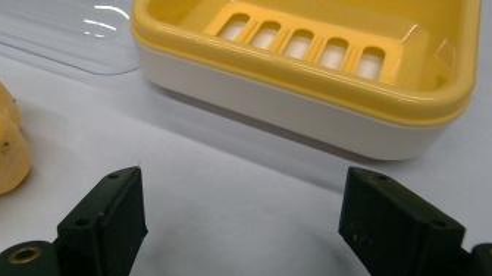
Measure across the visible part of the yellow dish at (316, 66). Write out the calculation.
Actual size ~ 11.9 cm
Opposite edges: (150, 80), (475, 80)
Size in pixels = 475 - 150 = 325 px
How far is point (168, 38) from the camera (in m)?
0.119
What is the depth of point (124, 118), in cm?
14.4
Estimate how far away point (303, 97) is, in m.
0.110
